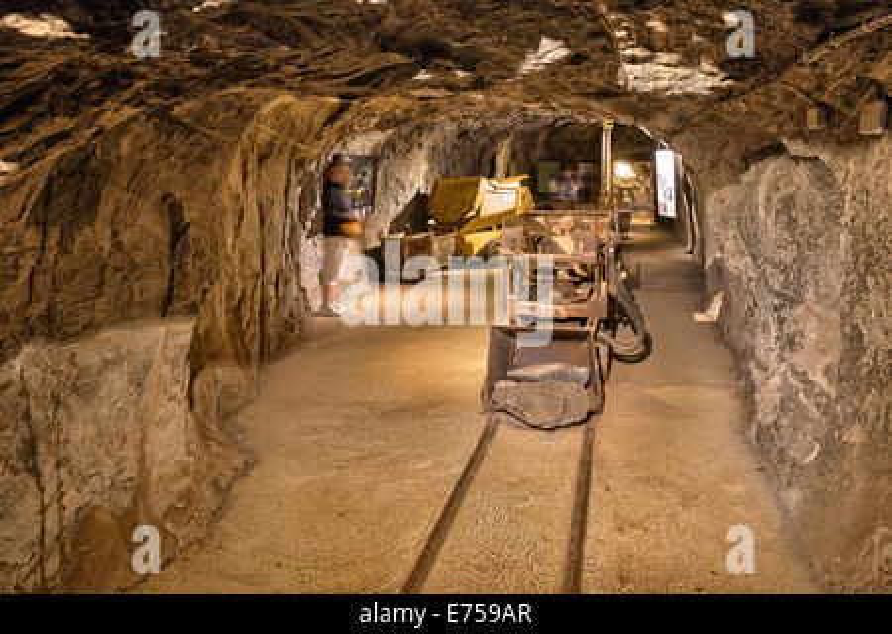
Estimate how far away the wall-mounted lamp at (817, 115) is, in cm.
368.8
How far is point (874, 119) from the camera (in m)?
3.203
